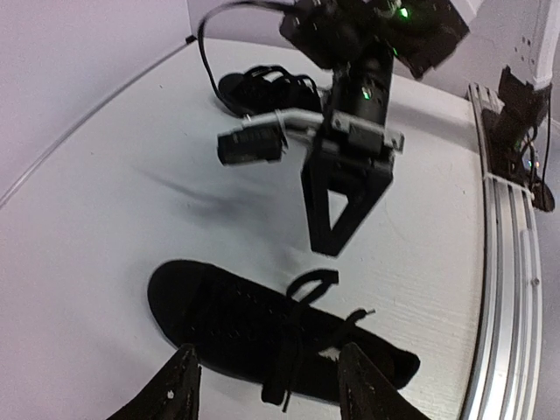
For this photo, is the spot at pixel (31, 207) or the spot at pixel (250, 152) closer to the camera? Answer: The spot at pixel (250, 152)
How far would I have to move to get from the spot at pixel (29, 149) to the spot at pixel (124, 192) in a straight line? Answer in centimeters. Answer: Approximately 28.5 centimeters
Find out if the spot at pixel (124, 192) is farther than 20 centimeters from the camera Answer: Yes
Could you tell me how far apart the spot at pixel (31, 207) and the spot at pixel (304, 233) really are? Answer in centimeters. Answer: Approximately 42.0 centimeters
